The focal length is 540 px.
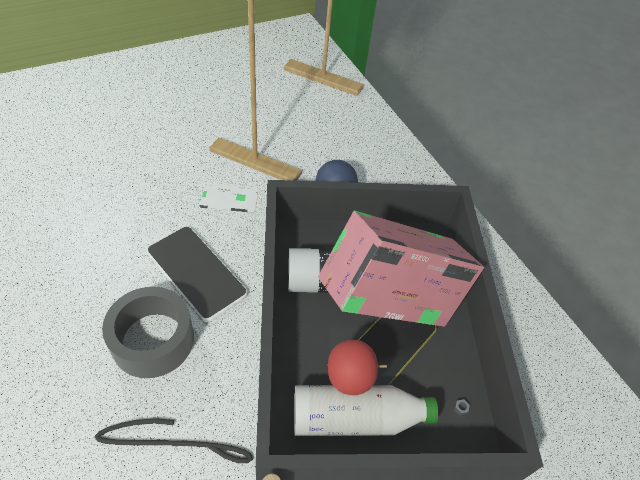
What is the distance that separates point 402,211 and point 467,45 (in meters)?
2.099

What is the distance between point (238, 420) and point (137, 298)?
19.8cm

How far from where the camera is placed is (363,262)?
0.596 metres

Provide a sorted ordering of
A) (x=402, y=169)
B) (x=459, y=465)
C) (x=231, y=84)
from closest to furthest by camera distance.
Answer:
1. (x=459, y=465)
2. (x=402, y=169)
3. (x=231, y=84)

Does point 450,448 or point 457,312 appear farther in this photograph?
point 457,312

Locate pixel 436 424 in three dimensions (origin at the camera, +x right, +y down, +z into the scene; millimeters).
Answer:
(142, 224, 656)

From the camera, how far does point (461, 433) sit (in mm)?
652

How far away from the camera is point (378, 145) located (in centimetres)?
95.8

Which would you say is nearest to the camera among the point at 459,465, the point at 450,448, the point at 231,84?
the point at 459,465

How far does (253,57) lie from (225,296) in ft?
1.086

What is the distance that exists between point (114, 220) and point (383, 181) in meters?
0.432

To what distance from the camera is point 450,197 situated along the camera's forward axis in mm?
807

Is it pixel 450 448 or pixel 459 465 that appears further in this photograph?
pixel 450 448

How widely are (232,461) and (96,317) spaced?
0.871 ft

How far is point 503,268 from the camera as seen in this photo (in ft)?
2.666

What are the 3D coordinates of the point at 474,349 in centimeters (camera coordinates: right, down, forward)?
(20.7, 14.7, 72.2)

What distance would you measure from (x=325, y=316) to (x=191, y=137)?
415 mm

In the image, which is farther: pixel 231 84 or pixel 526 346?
pixel 231 84

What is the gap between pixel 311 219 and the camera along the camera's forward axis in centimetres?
83.9

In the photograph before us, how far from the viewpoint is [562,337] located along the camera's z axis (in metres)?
0.747

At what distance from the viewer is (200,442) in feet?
2.034

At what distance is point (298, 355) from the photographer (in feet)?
2.290

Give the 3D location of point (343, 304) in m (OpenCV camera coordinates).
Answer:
(0.027, 0.073, 0.610)
